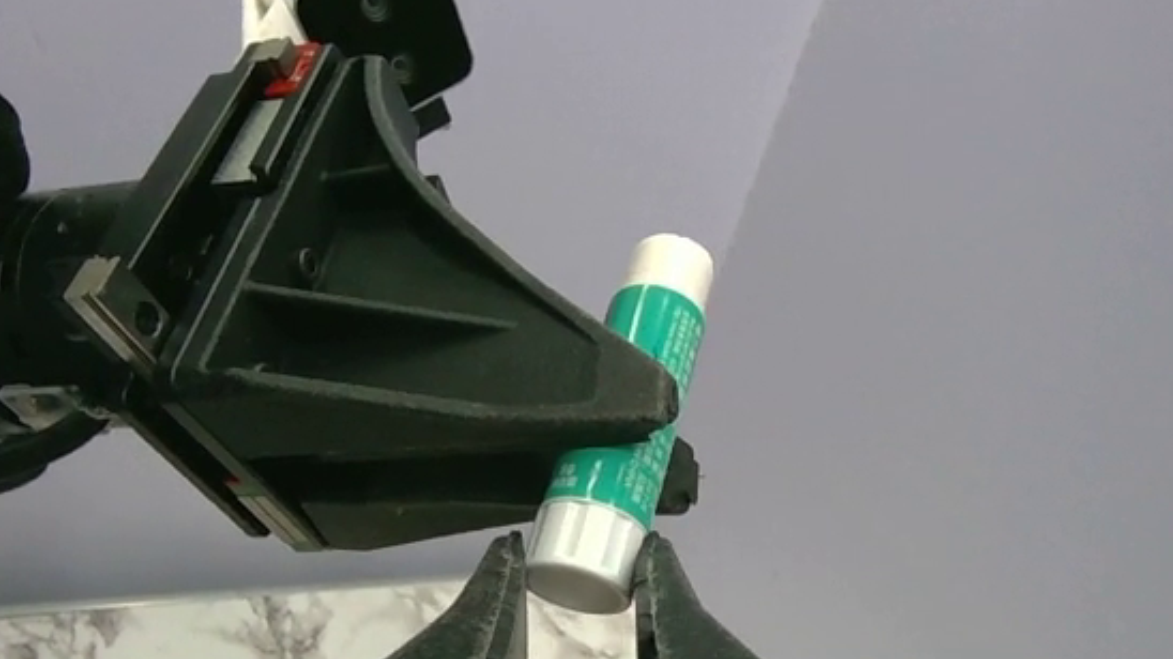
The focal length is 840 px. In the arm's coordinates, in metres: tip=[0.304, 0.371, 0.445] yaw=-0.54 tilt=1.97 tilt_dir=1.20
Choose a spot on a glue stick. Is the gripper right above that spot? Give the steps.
Glue stick: pixel (593, 518)
Where the gripper would land: (594, 559)
Gap right in the image ≈ -0.004 m
Gap up in the image ≈ -0.008 m (measured parallel to the ground, though from here the point appears above the landing spot)
Image right, in the arm's axes = (cos(yaw), sin(yaw)) = (cos(-0.54), sin(-0.54)) = (0.858, -0.514)
Image up, in the arm's axes = (-sin(yaw), cos(yaw)) = (0.514, 0.858)
Move = gap right · image right + gap up · image up = -0.004 · (0.858, -0.514) + (-0.008) · (0.514, 0.858) = (-0.008, -0.005) m
Goal = tip + move = (0.304, 0.371) + (-0.008, -0.005) = (0.296, 0.366) m
Length of the move = √((-0.008)² + (-0.005)²) = 0.009 m
Lined up (within 0.02 m)? 0.009 < 0.02, so yes
